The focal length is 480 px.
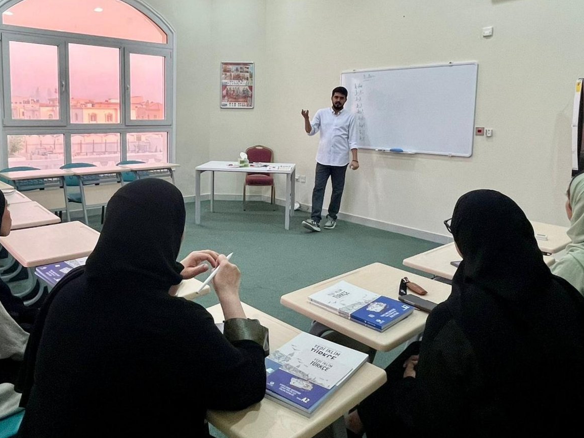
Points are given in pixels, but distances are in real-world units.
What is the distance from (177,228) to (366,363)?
65 cm

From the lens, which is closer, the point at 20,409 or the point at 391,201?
the point at 20,409

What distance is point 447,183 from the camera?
5194 millimetres

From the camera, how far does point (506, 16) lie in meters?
4.52

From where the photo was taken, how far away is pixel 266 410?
1.15m

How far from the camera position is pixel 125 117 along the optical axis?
20.5 ft

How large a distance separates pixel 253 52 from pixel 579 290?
608cm

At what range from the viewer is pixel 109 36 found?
5.90m

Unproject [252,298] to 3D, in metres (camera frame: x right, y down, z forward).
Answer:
(-0.30, 0.59, 3.63)

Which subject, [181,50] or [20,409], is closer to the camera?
[20,409]

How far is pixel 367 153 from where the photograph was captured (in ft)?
19.2

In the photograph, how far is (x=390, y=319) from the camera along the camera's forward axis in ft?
5.35

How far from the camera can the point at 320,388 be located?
121cm

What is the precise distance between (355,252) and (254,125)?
3077 mm

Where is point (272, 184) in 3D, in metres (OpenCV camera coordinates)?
(-0.29, -0.49, 6.86)

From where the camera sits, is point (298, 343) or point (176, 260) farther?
point (298, 343)

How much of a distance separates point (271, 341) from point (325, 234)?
411 cm

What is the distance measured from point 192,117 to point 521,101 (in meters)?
4.25

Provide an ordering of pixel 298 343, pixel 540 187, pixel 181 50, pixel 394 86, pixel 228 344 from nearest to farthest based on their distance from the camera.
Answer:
pixel 228 344 < pixel 298 343 < pixel 540 187 < pixel 394 86 < pixel 181 50

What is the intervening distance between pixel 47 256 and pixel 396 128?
13.7ft

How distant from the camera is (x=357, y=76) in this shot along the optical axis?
5.77 metres

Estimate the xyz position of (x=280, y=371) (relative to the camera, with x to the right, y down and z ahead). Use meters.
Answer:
(-0.03, 0.40, 1.27)

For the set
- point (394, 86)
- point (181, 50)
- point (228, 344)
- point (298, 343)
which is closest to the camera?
point (228, 344)
